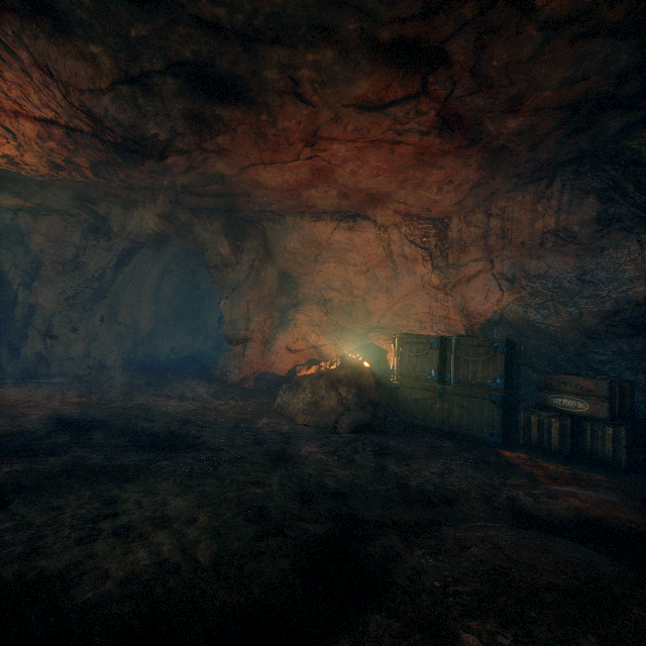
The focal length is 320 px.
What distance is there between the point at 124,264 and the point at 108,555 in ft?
42.7

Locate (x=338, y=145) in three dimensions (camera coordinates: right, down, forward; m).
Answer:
(0.27, -3.03, 5.53)

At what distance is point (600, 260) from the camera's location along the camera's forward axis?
639cm

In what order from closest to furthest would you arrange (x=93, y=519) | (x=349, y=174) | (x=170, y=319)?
(x=93, y=519) < (x=349, y=174) < (x=170, y=319)

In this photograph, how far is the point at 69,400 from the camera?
659 cm

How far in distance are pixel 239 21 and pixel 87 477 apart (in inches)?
202

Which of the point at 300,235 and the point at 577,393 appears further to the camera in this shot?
the point at 300,235

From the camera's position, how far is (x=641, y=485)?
407 centimetres

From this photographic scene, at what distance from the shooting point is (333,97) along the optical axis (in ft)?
14.8

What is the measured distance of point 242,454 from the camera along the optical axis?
430 cm

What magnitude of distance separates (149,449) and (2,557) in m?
2.36

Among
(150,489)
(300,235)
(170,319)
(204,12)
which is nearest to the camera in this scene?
(150,489)

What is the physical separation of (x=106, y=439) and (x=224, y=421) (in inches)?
71.8

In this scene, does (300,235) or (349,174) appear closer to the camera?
(349,174)

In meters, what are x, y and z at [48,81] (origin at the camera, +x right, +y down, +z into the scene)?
(-3.68, -3.24, 4.33)

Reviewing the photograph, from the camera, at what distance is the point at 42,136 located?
559 cm

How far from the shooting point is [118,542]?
2.30 metres

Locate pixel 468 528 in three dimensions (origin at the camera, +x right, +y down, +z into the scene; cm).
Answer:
(127, 178, 280)

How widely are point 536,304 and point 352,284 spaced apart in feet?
16.2

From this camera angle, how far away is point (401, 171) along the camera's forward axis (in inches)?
251

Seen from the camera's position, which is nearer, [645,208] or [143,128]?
[143,128]

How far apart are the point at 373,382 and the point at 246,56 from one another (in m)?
5.45

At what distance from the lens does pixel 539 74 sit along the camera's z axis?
12.4 ft
